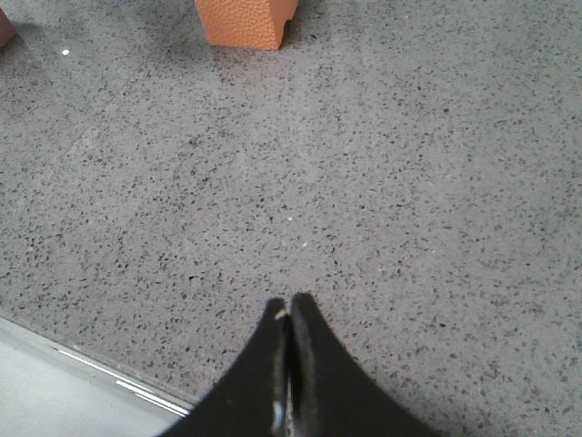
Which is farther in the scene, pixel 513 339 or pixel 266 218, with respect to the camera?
pixel 266 218

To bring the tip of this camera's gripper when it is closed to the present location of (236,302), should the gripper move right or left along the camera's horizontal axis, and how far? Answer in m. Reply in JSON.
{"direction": "left", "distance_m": 0.030}

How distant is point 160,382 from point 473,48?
297 mm

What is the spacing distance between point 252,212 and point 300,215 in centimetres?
2.9

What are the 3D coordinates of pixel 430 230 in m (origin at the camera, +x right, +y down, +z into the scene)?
(0.078, 0.012, 0.244)

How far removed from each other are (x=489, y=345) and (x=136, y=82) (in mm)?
302

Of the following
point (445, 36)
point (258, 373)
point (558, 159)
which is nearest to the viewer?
point (258, 373)

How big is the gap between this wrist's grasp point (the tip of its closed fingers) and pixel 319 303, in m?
0.114

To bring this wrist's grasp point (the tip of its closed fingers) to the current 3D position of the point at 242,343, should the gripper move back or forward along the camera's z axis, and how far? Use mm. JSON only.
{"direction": "forward", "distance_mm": 105}

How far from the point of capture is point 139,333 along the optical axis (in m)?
0.232

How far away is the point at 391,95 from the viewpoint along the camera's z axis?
1.011ft

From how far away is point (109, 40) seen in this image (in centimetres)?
38.9

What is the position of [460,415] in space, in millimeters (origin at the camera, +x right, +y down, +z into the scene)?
(73, 88, 192)

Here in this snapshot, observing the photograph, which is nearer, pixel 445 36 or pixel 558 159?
pixel 558 159

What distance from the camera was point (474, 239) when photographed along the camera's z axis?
0.238 m

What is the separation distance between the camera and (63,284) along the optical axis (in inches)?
10.04

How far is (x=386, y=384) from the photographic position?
0.203 metres

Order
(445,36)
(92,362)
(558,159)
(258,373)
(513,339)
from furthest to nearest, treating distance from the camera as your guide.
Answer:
(445,36) > (558,159) > (92,362) > (513,339) > (258,373)

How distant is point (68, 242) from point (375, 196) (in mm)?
185

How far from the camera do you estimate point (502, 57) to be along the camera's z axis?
314mm

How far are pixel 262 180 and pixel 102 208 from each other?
0.102m

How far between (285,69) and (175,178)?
0.121 meters

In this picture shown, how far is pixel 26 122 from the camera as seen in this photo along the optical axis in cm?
34.0

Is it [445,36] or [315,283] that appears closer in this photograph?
[315,283]

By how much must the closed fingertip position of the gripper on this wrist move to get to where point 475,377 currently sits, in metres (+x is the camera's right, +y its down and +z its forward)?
(0.080, 0.043, 0.083)

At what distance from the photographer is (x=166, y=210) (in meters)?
0.276

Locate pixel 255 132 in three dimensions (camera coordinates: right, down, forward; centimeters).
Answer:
(-2.2, -5.1, 30.4)
